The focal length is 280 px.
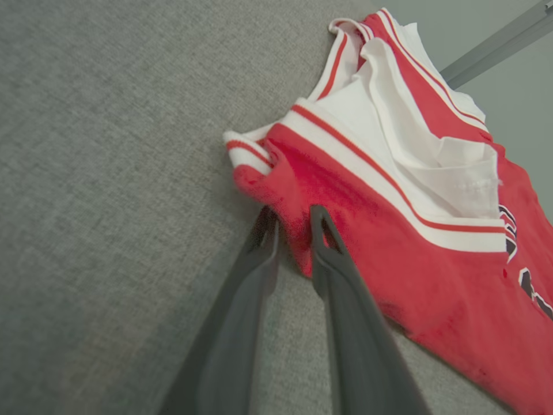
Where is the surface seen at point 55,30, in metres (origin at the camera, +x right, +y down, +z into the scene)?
(-0.071, -0.057, 0.087)

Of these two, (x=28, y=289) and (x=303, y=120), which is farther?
(x=303, y=120)

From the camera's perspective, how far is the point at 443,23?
0.478 m

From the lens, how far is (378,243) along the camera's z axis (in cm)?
11.3

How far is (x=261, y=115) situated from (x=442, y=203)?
10.7 centimetres

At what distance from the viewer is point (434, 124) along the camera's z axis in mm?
201

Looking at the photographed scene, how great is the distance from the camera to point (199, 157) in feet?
0.329

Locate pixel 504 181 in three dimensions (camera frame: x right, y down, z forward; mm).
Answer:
(199, -22, 233)

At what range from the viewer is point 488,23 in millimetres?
456

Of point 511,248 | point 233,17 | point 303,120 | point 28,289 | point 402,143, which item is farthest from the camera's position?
point 511,248

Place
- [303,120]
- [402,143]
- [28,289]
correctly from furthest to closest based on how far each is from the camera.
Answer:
1. [402,143]
2. [303,120]
3. [28,289]

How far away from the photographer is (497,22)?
45.1 cm

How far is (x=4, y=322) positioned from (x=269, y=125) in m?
0.101

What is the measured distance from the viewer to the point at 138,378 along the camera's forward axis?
76 mm

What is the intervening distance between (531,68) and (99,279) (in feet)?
2.412

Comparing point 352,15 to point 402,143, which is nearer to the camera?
point 402,143

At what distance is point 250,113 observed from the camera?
4.61 inches

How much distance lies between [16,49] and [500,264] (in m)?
0.232

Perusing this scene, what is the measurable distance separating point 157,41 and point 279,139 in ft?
0.197

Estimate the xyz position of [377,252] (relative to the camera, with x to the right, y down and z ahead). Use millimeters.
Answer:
(41, 18, 112)

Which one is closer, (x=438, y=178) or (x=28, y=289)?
(x=28, y=289)

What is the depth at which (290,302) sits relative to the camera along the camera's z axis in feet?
0.336

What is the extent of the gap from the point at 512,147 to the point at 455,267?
0.707 meters
